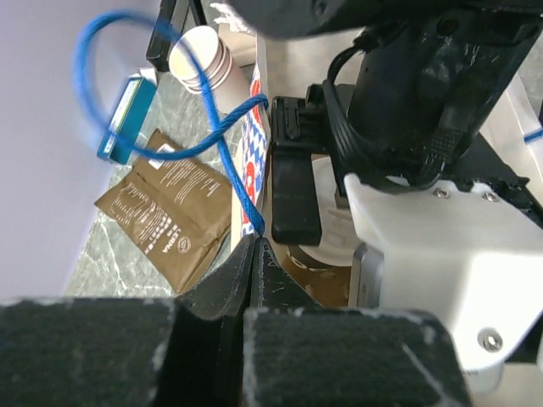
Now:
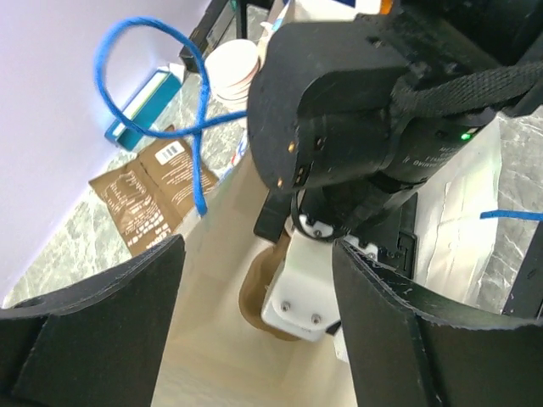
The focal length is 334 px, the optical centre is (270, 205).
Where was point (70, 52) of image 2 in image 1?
[41, 84]
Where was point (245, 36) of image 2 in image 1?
[204, 22]
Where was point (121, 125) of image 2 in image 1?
[110, 141]
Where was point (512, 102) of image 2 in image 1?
moved
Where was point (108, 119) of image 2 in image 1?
[96, 139]
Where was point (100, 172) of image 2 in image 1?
[103, 191]
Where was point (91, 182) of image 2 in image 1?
[96, 203]
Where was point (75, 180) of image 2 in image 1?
[81, 205]
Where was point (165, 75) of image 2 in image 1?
[138, 82]
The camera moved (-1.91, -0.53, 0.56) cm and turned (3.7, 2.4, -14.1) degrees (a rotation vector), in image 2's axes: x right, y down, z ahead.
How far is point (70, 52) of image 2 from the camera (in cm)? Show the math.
In image 1: (41, 84)
Lens distortion: small
Without the rotation = (41, 84) rotated by (-3.7, -2.4, 14.1) degrees = (61, 51)
Shift in x = 61 - 70 = -9 px, too small to triangulate
Estimated depth ≈ 57.1 cm
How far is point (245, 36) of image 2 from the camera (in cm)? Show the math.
In image 1: (204, 22)
Lens distortion: small
Without the rotation = (204, 22) rotated by (-3.7, -2.4, 14.1) degrees = (235, 36)
Shift in x = 235 - 245 = -10 px
Pixels from centre = 235 - 270 = -35 px
Depth = (focal length * move right - pixels from centre * move ahead) / shift = (334 * (-1.91) - (-35) * 0.56) / (-10) = (-637.94 - (-19.6)) / (-10) = -618.34 / (-10) = 61.8 cm
